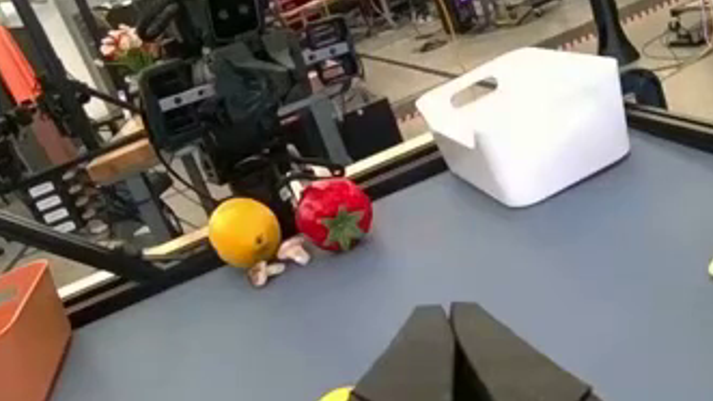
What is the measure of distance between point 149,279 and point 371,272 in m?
0.28

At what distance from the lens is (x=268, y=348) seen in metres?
0.54

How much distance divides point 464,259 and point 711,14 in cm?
390.7

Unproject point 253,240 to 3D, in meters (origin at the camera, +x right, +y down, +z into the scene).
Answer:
(-0.098, 0.038, 0.668)

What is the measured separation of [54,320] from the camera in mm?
659

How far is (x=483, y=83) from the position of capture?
764 millimetres

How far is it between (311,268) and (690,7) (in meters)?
4.33

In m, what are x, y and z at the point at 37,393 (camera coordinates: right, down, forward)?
(-0.264, 0.160, 0.579)

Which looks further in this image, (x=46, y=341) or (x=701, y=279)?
(x=46, y=341)

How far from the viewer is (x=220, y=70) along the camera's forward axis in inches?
22.30

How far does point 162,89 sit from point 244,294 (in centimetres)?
20.3

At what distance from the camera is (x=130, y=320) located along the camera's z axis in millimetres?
700

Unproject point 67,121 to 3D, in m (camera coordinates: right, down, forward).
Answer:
(-0.924, -0.251, 2.268)

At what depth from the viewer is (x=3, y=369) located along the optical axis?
0.55m

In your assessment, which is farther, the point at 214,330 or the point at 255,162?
the point at 255,162

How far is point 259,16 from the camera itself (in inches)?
23.80

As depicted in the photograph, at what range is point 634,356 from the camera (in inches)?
14.40

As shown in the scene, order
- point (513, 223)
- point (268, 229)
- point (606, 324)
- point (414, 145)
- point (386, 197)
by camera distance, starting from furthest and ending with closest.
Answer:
1. point (414, 145)
2. point (386, 197)
3. point (268, 229)
4. point (513, 223)
5. point (606, 324)

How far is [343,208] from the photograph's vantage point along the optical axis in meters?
0.64

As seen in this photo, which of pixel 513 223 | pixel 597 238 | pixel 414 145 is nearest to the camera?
pixel 597 238

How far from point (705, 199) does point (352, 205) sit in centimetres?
29.6

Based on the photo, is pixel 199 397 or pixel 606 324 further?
pixel 199 397
